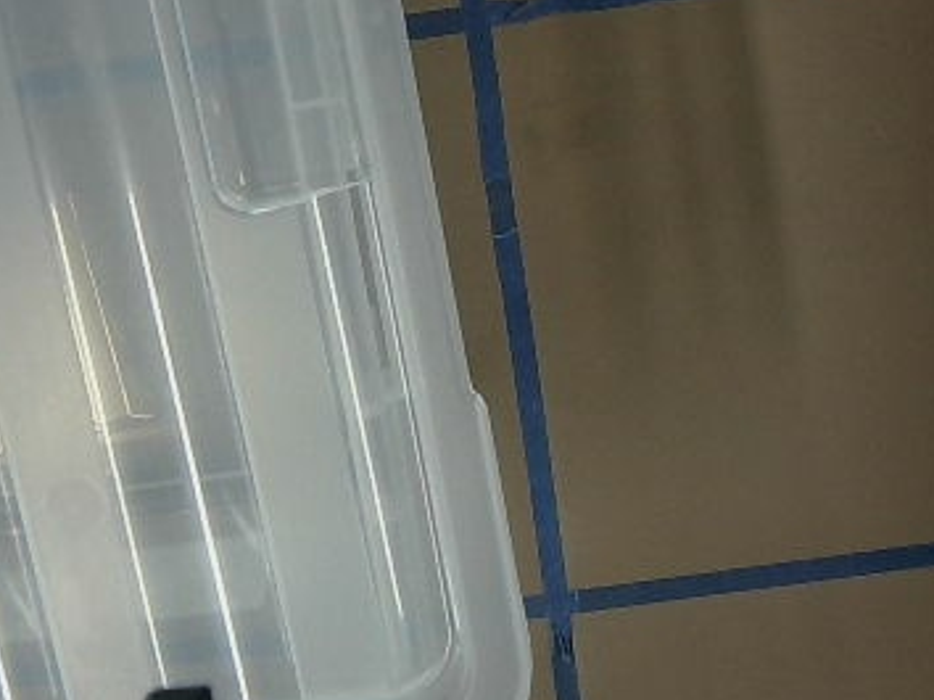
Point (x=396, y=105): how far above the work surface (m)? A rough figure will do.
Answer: 0.18
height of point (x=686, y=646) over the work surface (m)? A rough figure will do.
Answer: 0.00
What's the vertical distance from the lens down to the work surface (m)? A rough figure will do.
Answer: 0.48
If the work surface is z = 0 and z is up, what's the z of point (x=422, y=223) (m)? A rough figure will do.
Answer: 0.18
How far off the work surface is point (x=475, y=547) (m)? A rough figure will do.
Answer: 0.18
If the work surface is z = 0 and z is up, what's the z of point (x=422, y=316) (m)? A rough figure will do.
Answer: 0.18
